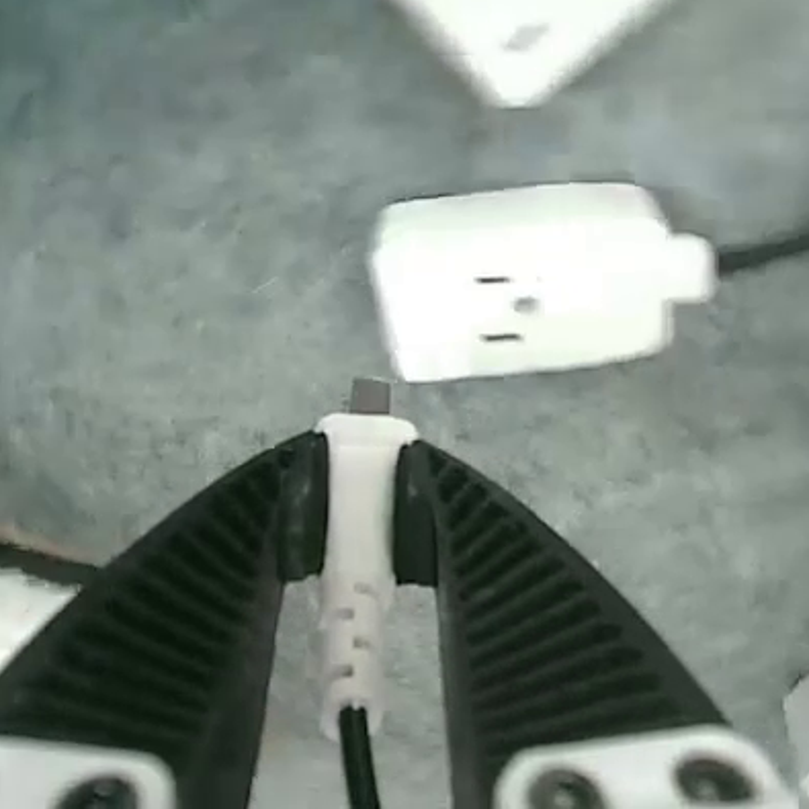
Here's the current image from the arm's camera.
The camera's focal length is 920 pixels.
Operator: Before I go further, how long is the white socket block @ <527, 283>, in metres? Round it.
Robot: 0.06 metres.
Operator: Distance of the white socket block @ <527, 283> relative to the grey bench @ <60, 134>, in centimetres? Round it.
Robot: 9 centimetres.
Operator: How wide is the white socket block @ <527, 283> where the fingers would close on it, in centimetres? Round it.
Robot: 3 centimetres.
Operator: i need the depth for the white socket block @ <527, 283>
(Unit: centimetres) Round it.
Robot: 16 centimetres.
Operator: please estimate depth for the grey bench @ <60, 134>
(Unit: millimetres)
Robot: 172 millimetres.
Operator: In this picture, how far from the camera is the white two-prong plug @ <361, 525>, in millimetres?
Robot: 128 millimetres.
